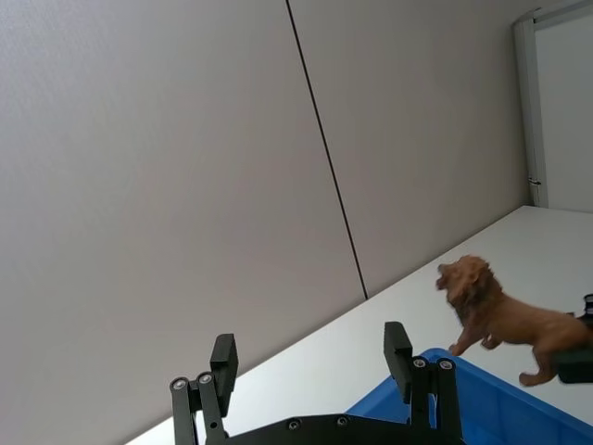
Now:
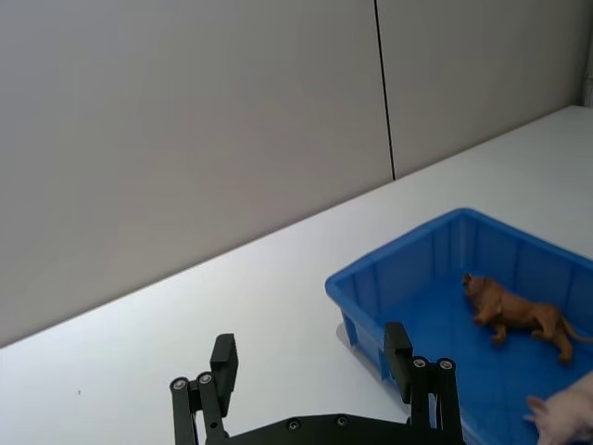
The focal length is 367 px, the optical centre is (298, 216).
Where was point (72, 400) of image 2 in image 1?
out of view
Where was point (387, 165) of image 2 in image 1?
[358, 286]
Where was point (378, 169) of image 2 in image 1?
[349, 289]
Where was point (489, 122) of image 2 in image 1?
[450, 230]
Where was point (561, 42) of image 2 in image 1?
[499, 153]
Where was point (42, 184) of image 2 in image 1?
out of view
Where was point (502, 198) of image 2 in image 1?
hidden
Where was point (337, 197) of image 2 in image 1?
[310, 325]
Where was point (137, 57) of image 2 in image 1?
[92, 218]
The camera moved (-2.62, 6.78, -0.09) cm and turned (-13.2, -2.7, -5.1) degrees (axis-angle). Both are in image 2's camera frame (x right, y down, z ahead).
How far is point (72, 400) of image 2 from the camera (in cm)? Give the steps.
In image 1: out of view, so can't triangulate
Depth by eye ≈ 35.2 cm
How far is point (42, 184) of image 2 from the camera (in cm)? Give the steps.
In image 1: out of view, so can't triangulate
Depth by eye ≈ 41.2 cm
